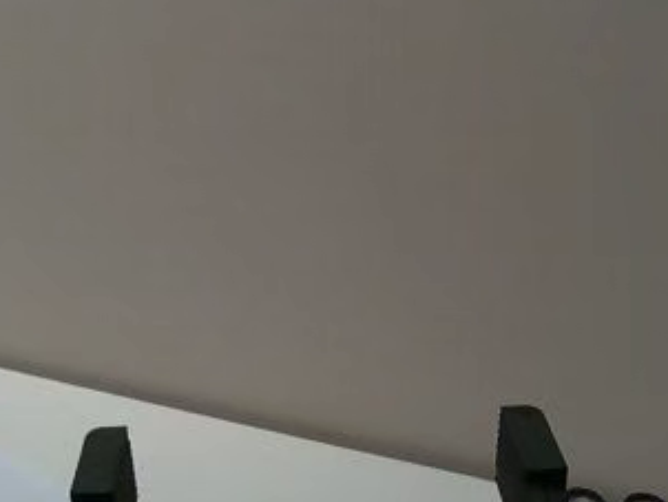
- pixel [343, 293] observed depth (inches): 18.0
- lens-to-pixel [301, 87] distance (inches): 16.3
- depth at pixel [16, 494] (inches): 17.2
